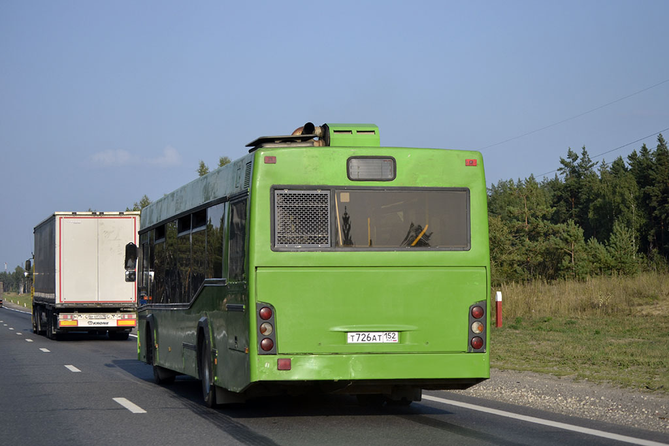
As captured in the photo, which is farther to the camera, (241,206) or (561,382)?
(561,382)

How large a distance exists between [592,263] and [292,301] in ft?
160

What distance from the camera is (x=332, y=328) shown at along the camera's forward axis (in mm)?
9898

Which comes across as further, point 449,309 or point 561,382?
point 561,382

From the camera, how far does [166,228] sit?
14.7 metres

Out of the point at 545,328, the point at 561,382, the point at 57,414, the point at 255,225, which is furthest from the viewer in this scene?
the point at 545,328

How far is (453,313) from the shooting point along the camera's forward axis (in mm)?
10109

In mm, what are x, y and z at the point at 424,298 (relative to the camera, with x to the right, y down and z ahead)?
(923, 772, 10094)

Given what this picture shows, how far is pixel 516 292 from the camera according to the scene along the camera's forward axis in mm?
30281

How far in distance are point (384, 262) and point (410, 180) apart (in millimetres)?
909

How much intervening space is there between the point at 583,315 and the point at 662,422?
16.8 metres

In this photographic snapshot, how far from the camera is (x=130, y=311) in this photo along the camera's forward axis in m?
28.9

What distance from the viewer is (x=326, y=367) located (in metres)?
9.77

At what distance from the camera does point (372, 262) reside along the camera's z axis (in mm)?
10039

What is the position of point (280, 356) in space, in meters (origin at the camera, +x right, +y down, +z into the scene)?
(-0.53, 1.32, 9.70)

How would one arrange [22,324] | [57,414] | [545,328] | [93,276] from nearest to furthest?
[57,414]
[545,328]
[93,276]
[22,324]

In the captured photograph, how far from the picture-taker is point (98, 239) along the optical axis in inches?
1135

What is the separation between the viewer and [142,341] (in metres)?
16.5

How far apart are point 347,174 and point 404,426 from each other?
265 cm

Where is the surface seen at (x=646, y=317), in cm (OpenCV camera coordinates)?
(796, 240, 2508)

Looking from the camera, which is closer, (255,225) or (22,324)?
(255,225)

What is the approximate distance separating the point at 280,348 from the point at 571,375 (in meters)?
6.41

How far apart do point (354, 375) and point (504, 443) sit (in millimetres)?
1713
